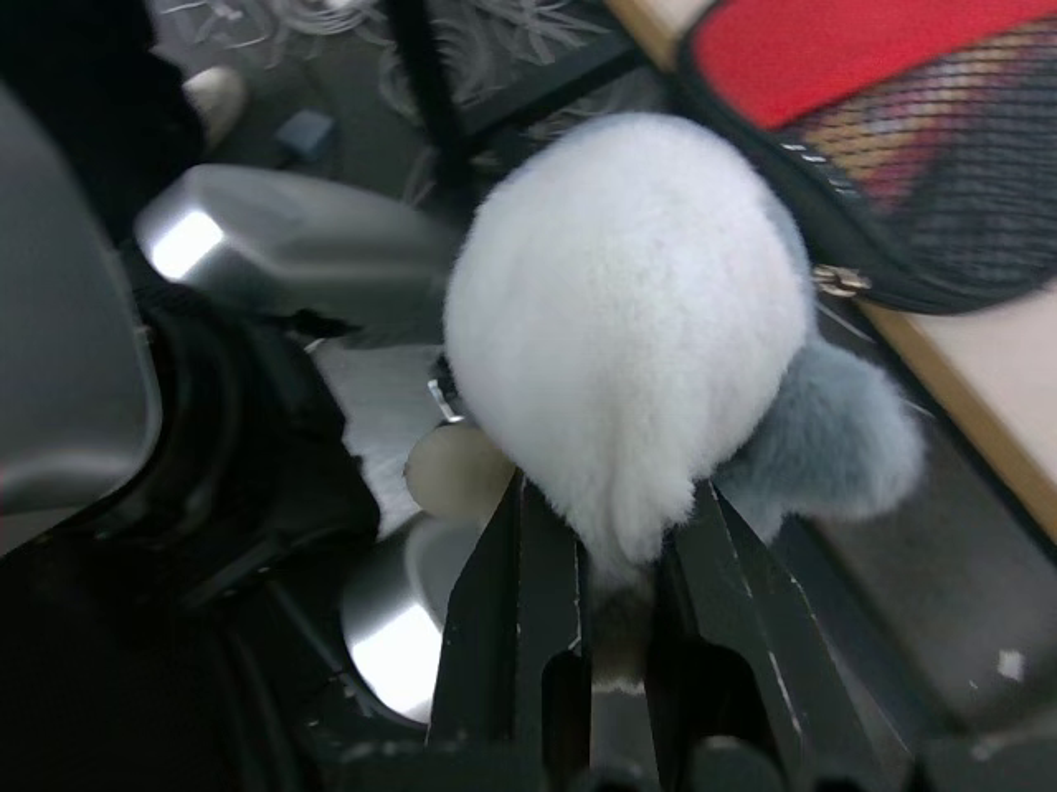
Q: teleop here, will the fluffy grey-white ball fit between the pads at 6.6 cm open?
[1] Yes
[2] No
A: [1]
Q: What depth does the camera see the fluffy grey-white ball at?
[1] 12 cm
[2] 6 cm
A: [2]
